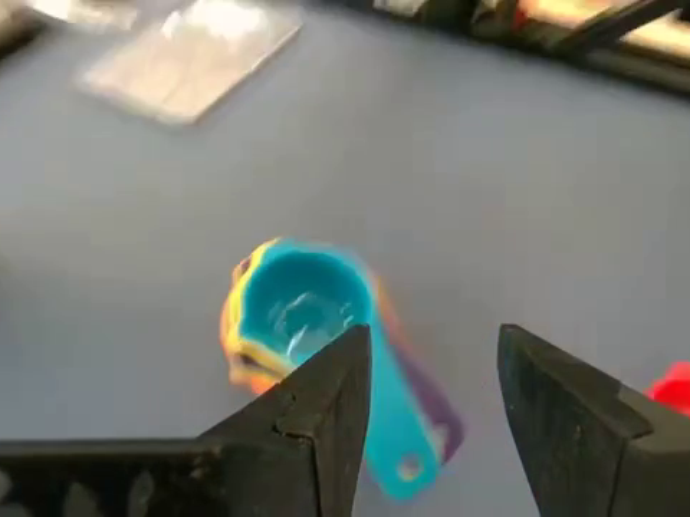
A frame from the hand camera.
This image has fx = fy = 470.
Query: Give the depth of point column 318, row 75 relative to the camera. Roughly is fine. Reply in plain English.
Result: I'd say 18 in.
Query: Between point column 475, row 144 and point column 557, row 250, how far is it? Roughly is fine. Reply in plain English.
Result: Approximately 5 in.
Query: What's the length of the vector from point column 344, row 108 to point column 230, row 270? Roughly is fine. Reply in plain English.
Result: Just about 8 in.
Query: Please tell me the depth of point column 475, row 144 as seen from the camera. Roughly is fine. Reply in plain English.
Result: Estimated at 16 in.
